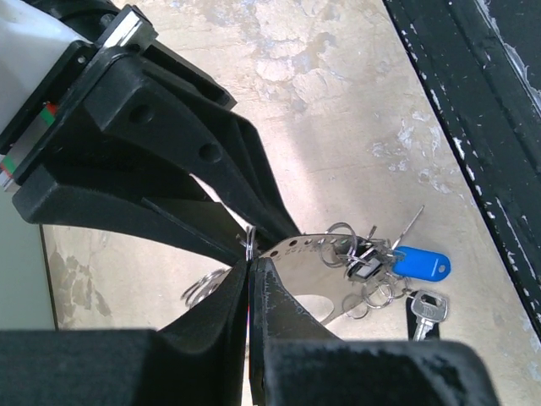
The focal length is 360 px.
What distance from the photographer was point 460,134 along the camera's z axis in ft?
0.929

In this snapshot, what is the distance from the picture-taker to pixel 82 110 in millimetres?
117

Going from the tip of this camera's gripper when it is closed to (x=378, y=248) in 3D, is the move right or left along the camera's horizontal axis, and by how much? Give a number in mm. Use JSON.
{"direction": "right", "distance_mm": 67}

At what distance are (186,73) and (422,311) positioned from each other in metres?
0.233

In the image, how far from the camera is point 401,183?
0.969 ft

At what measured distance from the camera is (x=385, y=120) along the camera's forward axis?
12.23 inches

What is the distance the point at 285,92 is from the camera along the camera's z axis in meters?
0.354

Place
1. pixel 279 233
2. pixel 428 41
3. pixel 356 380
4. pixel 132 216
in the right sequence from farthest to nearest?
pixel 428 41 > pixel 279 233 > pixel 132 216 > pixel 356 380

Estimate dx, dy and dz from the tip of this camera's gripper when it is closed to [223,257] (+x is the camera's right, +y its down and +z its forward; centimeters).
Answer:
(-1.6, 0.0, 2.1)

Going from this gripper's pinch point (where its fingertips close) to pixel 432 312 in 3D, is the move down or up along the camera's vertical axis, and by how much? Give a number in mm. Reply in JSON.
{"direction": "down", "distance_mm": 56}

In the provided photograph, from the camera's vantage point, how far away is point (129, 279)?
38.0 centimetres

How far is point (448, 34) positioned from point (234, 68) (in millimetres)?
204

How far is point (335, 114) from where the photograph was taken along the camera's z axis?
32.9cm

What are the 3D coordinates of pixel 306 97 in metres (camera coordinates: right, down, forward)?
(0.034, -0.099, 0.344)

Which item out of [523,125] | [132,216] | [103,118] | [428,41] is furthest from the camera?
[428,41]

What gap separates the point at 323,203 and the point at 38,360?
29.3 cm

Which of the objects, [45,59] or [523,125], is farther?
[523,125]

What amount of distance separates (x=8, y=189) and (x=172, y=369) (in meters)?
0.116

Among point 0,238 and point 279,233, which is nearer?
point 279,233

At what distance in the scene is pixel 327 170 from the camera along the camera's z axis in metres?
0.322

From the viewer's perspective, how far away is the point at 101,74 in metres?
0.112

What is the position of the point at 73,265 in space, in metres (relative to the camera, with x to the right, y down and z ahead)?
(-0.224, 0.071, 0.414)

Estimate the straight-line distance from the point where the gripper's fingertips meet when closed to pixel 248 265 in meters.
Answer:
0.005

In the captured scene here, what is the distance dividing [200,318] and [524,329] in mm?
255

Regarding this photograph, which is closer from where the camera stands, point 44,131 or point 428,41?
point 44,131

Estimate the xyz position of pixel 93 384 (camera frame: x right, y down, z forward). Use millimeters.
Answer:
(-15, 16, 31)

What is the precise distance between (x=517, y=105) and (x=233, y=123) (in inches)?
9.05
